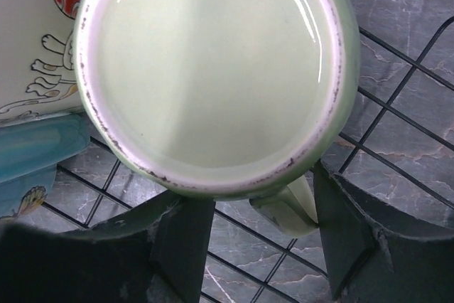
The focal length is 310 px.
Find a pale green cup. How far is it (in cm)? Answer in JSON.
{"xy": [209, 68], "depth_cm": 8.8}
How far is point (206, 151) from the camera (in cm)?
9.0
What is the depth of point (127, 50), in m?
0.088
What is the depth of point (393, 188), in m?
0.198
